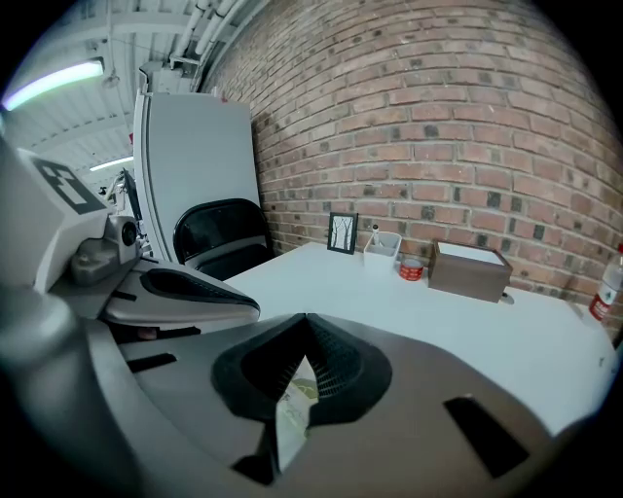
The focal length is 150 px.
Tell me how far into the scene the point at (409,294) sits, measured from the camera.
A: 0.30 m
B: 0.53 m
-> A
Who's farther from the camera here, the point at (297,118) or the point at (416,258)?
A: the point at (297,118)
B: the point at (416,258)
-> A
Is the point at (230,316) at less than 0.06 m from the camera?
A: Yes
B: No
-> B
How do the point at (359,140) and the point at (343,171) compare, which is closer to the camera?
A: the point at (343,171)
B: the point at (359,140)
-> B
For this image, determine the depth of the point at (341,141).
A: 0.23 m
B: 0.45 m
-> B
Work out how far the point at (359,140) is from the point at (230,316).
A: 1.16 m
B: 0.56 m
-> B
